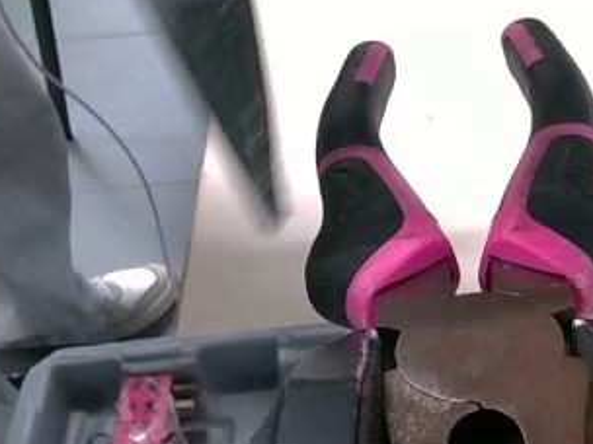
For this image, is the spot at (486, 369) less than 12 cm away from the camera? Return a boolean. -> true
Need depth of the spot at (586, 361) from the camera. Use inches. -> 3.3 in
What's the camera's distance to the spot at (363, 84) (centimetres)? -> 15.2 cm
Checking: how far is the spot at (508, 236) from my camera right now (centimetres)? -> 10.2 cm
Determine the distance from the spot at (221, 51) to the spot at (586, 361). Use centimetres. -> 6.4 cm
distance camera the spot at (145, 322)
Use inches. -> 43.7 in
